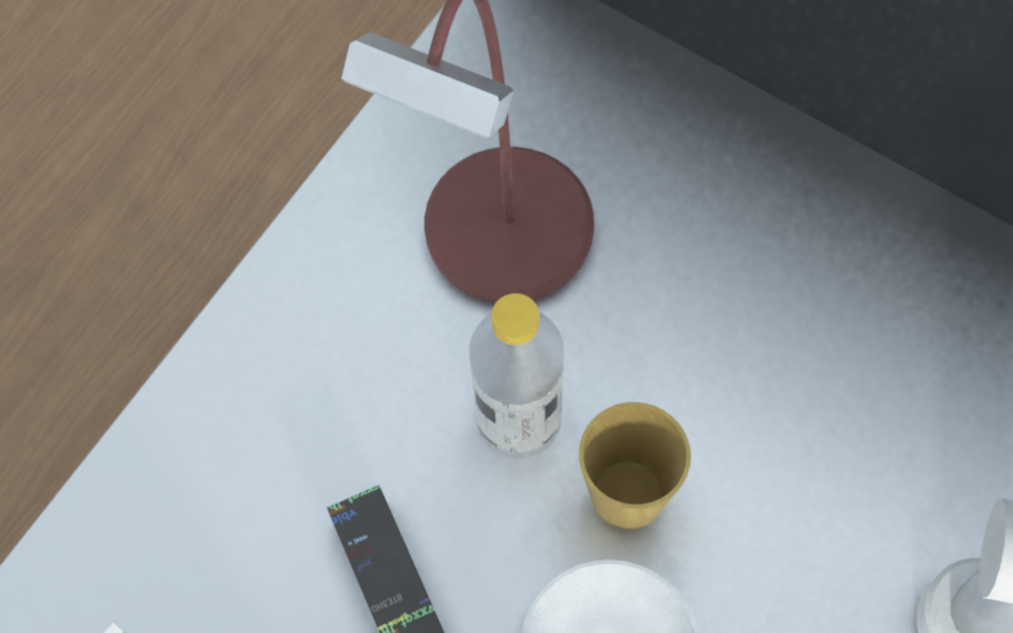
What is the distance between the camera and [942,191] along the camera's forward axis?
4.186 feet

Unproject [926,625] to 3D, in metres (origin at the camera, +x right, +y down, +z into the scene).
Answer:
(0.286, 0.211, 1.117)

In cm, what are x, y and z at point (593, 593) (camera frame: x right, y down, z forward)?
(6.1, 19.5, 115.0)

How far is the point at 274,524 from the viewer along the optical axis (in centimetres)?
118.2

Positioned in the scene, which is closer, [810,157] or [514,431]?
[514,431]

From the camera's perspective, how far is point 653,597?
114.4 cm

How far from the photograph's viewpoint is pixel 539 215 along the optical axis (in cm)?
125.4

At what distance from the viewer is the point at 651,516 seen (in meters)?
1.14

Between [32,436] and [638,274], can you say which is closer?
[638,274]

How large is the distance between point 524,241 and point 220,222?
2.760 feet

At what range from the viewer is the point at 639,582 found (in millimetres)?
1145

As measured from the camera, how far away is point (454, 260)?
1.24 metres

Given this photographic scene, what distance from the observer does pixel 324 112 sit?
2.06 meters

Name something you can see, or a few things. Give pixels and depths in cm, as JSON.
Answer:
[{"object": "bottle", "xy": [517, 377], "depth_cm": 106.2}]

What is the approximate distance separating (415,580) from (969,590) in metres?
0.37

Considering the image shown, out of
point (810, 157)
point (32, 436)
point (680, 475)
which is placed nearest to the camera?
point (680, 475)

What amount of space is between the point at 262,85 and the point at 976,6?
3.869 ft

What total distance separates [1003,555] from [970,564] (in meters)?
0.18
